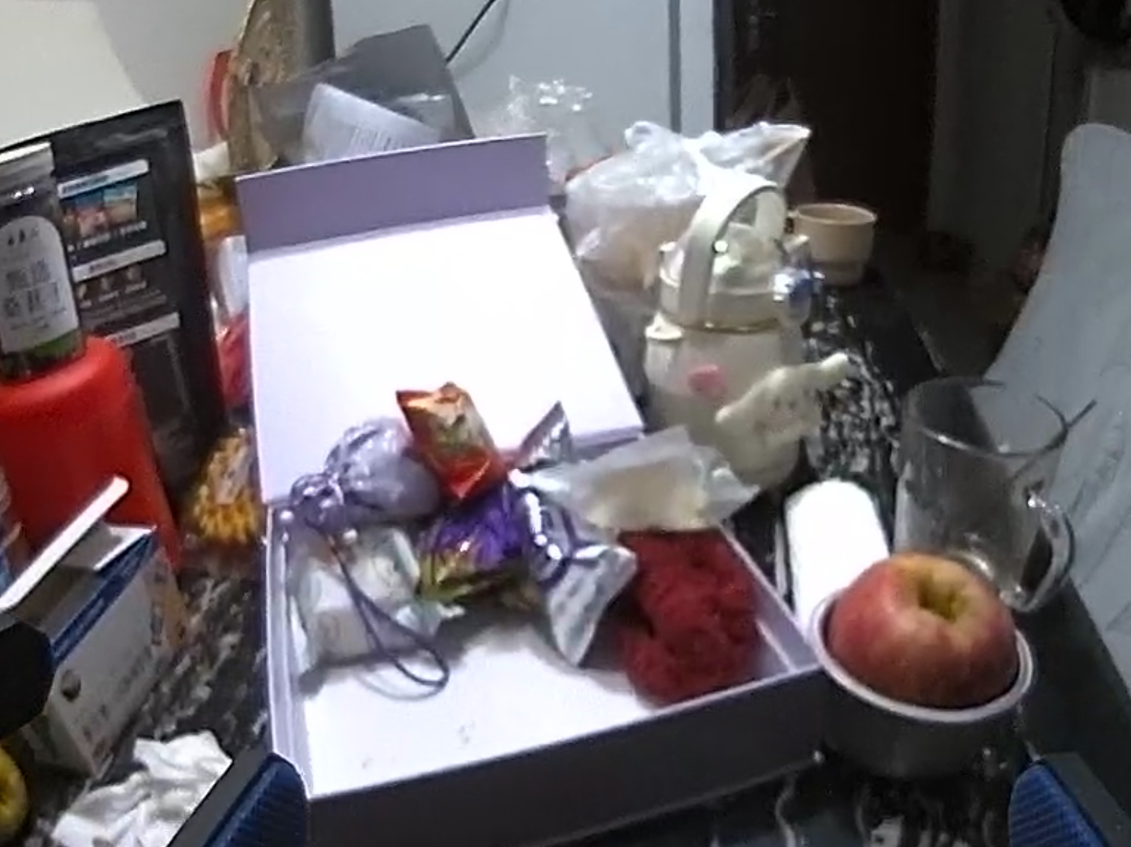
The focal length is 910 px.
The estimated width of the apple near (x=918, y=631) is 8 centimetres.
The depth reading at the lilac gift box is 58 centimetres.
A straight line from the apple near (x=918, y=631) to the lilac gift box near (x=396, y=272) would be 42 centimetres long.
